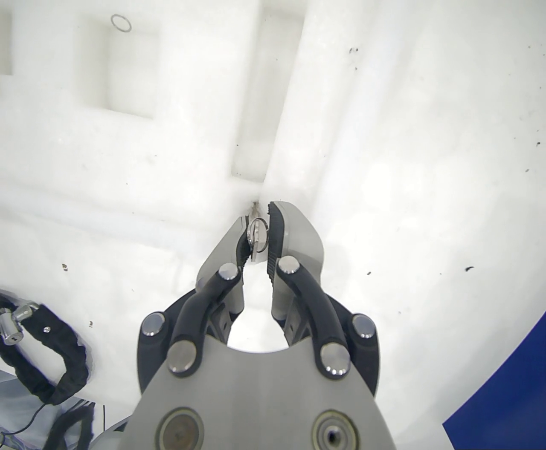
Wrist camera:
i need the depth for pixel <264, 268>
Measure in cm. A rough figure will do. Don't use digits.

Nineteen centimetres.

Nearer to camera: pixel <439, 188>, or pixel <409, 426>?

Pixel <439, 188>.

depth from camera for pixel <485, 203>
Measure in cm. A rough figure will do. Don't use digits.

Sixteen centimetres.

What distance is there between pixel <52, 304> and pixel <419, 130>? Measure in cm. A rough figure will do. Don't use digits.

Forty-two centimetres.

What's the distance from my viewpoint to pixel <426, 197>? Measure in cm. A rough figure will do. Don't use digits.

Sixteen centimetres.

